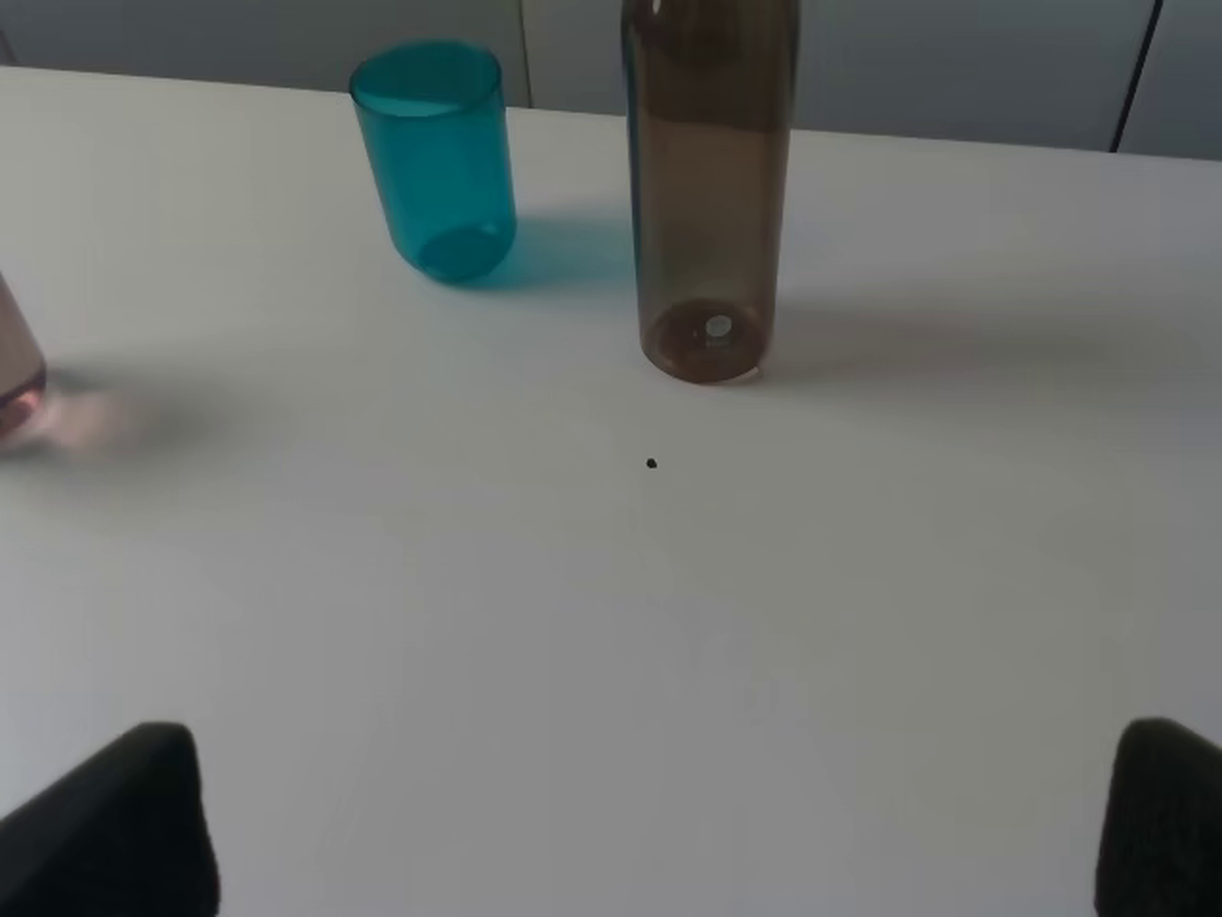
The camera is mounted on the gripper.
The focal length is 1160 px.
- Is the breadth of the teal cup @ (438, 159) smaller than 49 mm?
- Nope
- Can u tell how long the teal cup @ (438, 159) is
- 114 mm
- I want to know how far the teal cup @ (438, 159) is from the camera.
- 537 mm
